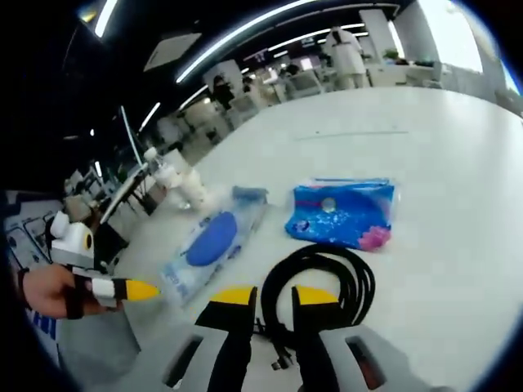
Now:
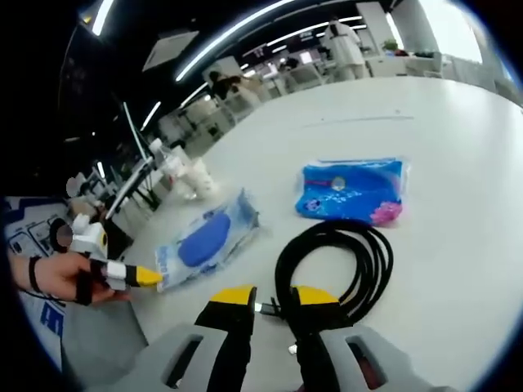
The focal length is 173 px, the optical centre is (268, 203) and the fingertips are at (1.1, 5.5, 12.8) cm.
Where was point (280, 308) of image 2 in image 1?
[265, 328]
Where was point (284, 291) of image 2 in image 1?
[270, 312]
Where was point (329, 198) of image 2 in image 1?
[319, 220]
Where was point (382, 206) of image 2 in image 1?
[371, 231]
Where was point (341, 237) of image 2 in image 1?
[326, 261]
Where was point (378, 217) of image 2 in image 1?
[366, 242]
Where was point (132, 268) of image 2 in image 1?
[122, 281]
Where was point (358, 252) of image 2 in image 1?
[342, 276]
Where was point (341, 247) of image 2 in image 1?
[326, 270]
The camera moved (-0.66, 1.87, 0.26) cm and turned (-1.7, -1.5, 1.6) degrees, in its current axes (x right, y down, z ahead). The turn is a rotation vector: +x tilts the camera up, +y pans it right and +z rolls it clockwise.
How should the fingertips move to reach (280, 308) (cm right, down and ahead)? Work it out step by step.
Same point in image 1: (265, 328)
Lens distortion: too large to triangulate
Depth: about 13.7 cm
Right of the camera: about 1.1 cm
Down from the camera: about 9.6 cm
Offset = (right, down, depth) - fingertips = (1.1, 9.6, 13.7) - (1.1, 5.5, 12.8) = (0.0, 4.1, 0.9) cm
Between the fingers? no
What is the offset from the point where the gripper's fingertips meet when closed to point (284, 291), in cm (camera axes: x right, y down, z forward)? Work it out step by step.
Same point in image 1: (270, 312)
Lens distortion: too large to triangulate
Depth: about 14.3 cm
Right of the camera: about 1.5 cm
Down from the camera: about 8.1 cm
Offset = (right, down, depth) - fingertips = (1.5, 8.1, 14.3) - (1.1, 5.5, 12.8) = (0.4, 2.6, 1.5) cm
Between the fingers? no
